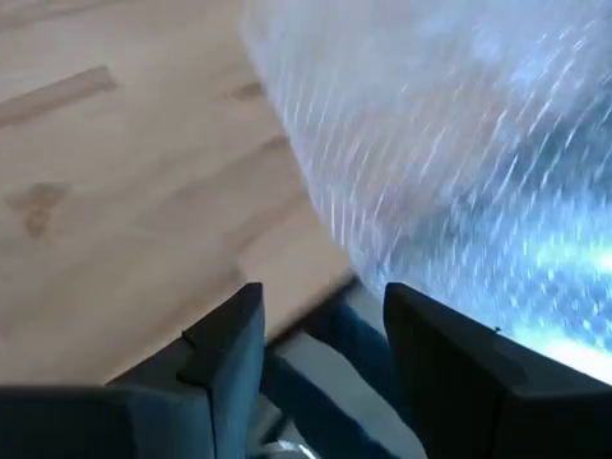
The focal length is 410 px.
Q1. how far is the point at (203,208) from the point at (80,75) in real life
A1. 11 centimetres

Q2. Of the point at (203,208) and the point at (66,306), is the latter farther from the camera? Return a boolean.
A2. false

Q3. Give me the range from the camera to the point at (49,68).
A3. 22 centimetres

